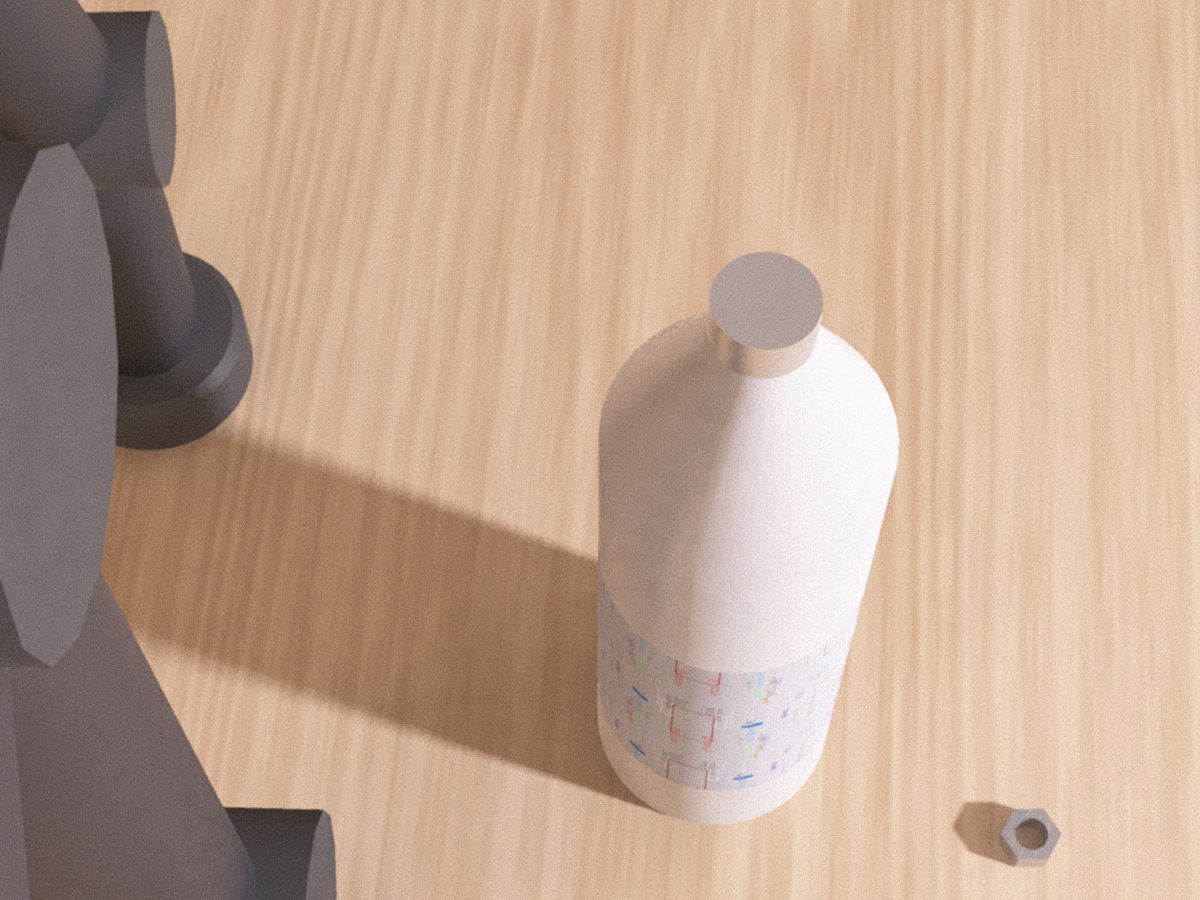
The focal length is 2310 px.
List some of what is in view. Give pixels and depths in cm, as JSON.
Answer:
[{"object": "bottle", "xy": [735, 543], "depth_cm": 65.1}]

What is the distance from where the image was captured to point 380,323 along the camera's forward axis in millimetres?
962

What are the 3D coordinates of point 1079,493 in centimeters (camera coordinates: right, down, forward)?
(19.3, 1.7, 92.7)

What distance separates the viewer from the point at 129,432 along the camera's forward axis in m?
0.917

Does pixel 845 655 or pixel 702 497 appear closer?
pixel 702 497

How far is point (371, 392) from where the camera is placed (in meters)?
0.947

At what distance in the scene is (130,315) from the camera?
869 millimetres

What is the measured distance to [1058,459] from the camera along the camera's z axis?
934mm

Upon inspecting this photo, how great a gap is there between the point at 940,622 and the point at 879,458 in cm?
25.3

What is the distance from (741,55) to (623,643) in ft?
1.201

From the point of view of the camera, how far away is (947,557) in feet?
3.000

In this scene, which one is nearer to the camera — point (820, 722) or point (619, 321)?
point (820, 722)

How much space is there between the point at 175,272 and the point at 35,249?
54.2 cm

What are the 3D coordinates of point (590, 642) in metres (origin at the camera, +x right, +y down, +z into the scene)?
(-0.004, 0.075, 0.898)

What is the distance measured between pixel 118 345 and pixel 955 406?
0.337m

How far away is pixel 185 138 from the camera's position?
3.294 ft

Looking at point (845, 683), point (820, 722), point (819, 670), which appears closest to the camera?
point (819, 670)

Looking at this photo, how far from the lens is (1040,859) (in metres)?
0.849
